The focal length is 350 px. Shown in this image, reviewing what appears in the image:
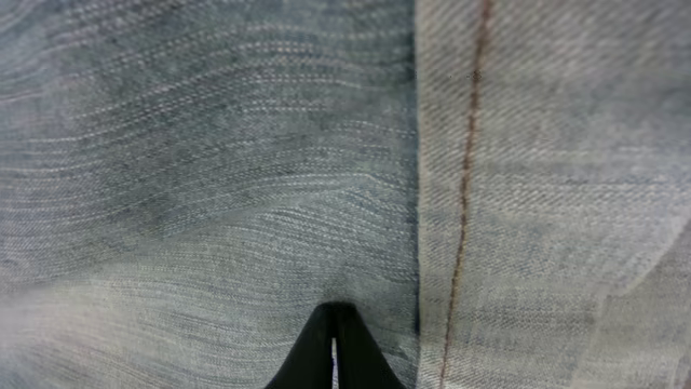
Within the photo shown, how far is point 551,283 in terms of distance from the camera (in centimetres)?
7.3

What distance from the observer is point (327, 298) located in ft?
0.30

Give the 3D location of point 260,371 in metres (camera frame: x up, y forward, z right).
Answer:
(-0.057, 0.111, -0.026)

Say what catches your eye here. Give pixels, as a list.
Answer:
- stitched hem (465, 162)

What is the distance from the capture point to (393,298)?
0.273 ft

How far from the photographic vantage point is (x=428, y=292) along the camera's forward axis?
0.262 ft

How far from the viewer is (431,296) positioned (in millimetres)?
80

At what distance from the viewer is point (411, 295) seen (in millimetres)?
81

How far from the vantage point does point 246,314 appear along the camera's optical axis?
100mm

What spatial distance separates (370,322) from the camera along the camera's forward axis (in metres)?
0.09

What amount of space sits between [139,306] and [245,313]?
1.46 inches

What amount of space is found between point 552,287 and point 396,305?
1.32 inches

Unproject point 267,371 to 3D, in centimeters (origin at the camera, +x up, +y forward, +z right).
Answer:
(-5.6, 11.1, -2.4)
